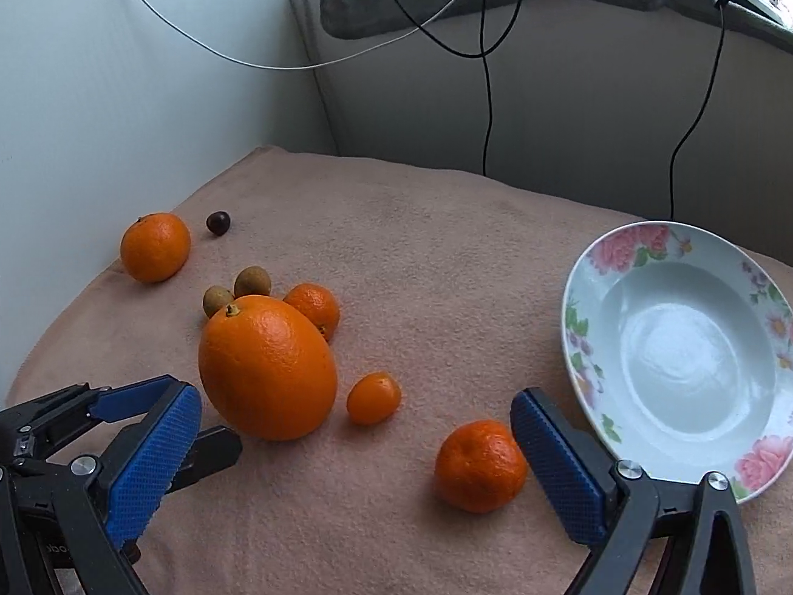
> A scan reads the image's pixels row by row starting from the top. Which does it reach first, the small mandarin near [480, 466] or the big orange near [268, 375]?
The big orange
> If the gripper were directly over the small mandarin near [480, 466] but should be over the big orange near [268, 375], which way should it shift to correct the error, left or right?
Left
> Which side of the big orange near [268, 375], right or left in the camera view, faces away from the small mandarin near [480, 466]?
Left
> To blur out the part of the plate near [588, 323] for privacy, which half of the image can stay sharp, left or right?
Left
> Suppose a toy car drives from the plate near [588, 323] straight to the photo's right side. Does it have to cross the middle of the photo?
No
